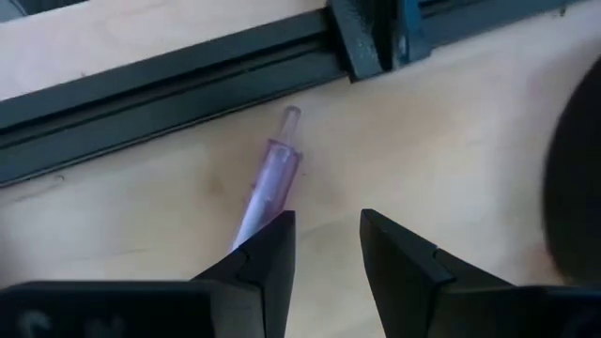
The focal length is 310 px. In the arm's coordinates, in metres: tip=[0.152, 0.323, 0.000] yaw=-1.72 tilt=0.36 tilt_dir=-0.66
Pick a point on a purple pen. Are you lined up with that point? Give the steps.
Purple pen: at (268, 183)
Where the gripper would land: (327, 222)
Gap right in the image ~ -0.023 m
Gap up in the image ~ 0.016 m
Image right, in the arm's axes = (cos(yaw), sin(yaw)) = (cos(-1.72), sin(-1.72)) = (-0.149, -0.989)
Image up, in the arm's axes = (-sin(yaw), cos(yaw)) = (0.989, -0.149)
Move = gap right * image right + gap up * image up = -0.023 * (-0.149, -0.989) + 0.016 * (0.989, -0.149) = (0.019, 0.020) m
New position = tip + move = (0.152, 0.323) + (0.019, 0.020) = (0.171, 0.343) m
Distance to move = sqrt(0.019**2 + 0.020**2) = 0.028 m
Lined up (within 0.02 m)? 0.028 >= 0.02, so no
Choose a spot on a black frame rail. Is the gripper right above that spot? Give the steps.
Black frame rail: at (188, 80)
Where the gripper would land: (327, 222)
Gap right in the image ~ -0.046 m
Gap up in the image ~ 0.046 m
Image right, in the arm's axes = (cos(yaw), sin(yaw)) = (cos(-1.72), sin(-1.72)) = (-0.149, -0.989)
Image up, in the arm's axes = (-sin(yaw), cos(yaw)) = (0.989, -0.149)
Move = gap right * image right + gap up * image up = -0.046 * (-0.149, -0.989) + 0.046 * (0.989, -0.149) = (0.052, 0.039) m
New position = tip + move = (0.152, 0.323) + (0.052, 0.039) = (0.204, 0.362) m
Distance to move = sqrt(0.052**2 + 0.039**2) = 0.065 m
Lined up (within 0.02 m)? 0.065 >= 0.02, so no
